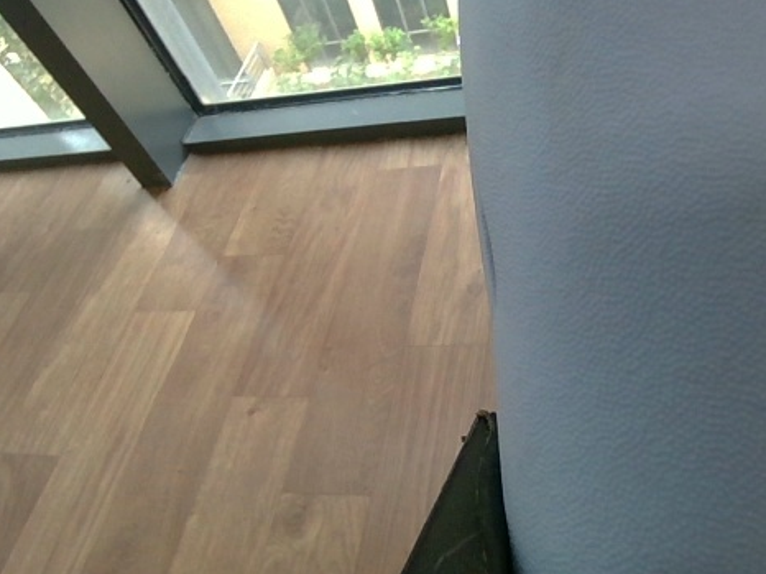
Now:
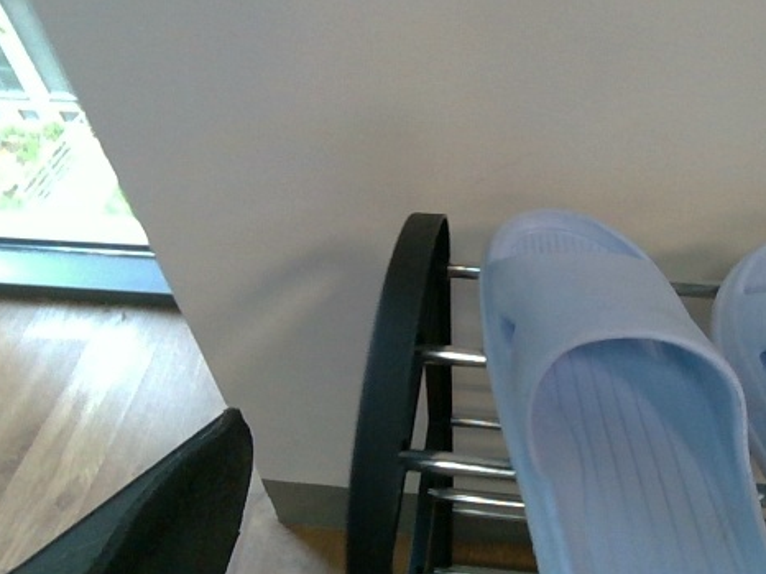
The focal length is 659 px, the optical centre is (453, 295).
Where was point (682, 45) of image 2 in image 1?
out of view
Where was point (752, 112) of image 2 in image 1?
out of view
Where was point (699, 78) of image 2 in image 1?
out of view
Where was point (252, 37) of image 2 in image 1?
out of view
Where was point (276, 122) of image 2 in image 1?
out of view
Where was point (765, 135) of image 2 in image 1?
out of view
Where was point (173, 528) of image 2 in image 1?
on the gripper
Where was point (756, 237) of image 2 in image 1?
out of view
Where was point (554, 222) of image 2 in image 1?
out of view
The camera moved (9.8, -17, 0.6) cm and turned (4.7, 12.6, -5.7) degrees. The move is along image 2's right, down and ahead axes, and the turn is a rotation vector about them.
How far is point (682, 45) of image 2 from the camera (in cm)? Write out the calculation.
Match in image 1: out of view, so can't triangulate
Estimated depth: about 31.0 cm
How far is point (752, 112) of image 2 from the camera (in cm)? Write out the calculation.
Match in image 1: out of view, so can't triangulate
Estimated depth: about 33.3 cm
